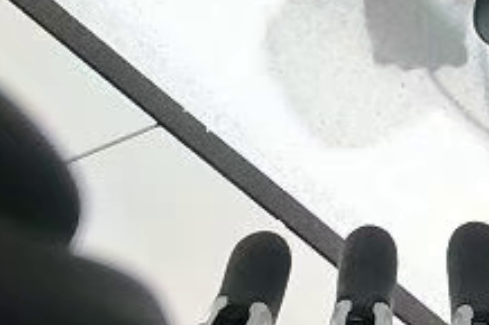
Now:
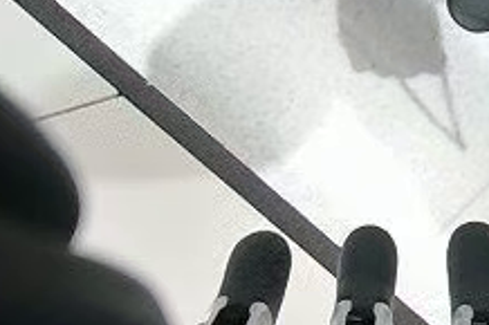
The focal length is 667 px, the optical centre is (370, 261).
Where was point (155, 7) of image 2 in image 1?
[189, 37]
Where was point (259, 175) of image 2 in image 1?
[291, 195]
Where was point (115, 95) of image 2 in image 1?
[153, 125]
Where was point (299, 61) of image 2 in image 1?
[329, 84]
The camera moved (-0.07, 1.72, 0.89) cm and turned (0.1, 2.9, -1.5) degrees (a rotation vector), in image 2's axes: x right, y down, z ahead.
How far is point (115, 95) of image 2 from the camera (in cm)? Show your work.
In image 1: (153, 125)
Lens distortion: small
Corrected for the turn = (153, 125) rotated by (-0.1, -2.9, 1.5) degrees = (119, 118)
Parallax in y = 118 − 95 = 23 px
Pixels from centre = 118 − 261 = -143 px
Depth = (focal length × move down − pixels from centre × move ahead) / parallax = (667 × 1.72 − (-143) × 0.89) / 23 = (1147.24 − (-127.27)) / 23 = 1274.51 / 23 = 55.4 cm
